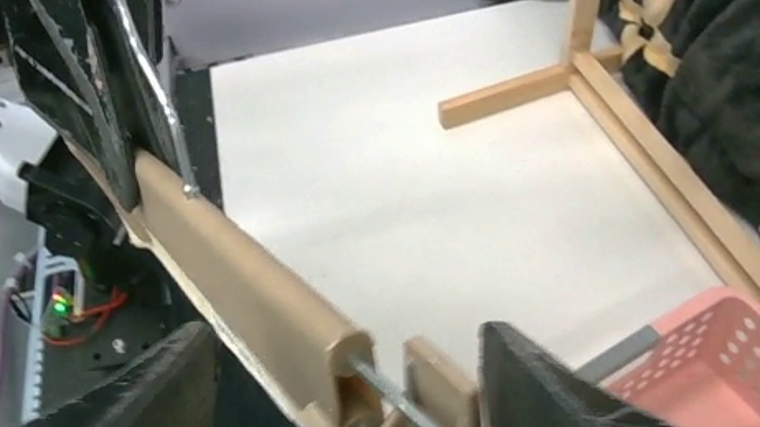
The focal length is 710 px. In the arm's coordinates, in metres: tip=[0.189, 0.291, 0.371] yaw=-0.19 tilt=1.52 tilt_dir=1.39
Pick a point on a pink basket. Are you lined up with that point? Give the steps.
Pink basket: at (732, 383)
Where the gripper would land if lowered vertically: (345, 334)
Error right in the picture ≈ 0.233 m
Error up in the picture ≈ 0.146 m, after correcting for the viewing angle (in raw pixels, the point is below the landing spot)
Picture right, in the arm's axes = (cos(yaw), sin(yaw)) = (cos(-0.19), sin(-0.19)) = (0.982, -0.189)
Picture up, in the arm's axes = (-sin(yaw), cos(yaw)) = (0.189, 0.982)
Move = error right × picture right + error up × picture up = 0.233 × (0.982, -0.189) + 0.146 × (0.189, 0.982) = (0.256, 0.099) m
Target = tip + move = (0.189, 0.291) + (0.256, 0.099) = (0.445, 0.390) m
Distance to move = √(0.256² + 0.099²) = 0.274 m
Lined up (within 0.02 m)? 0.274 ≥ 0.02, so no
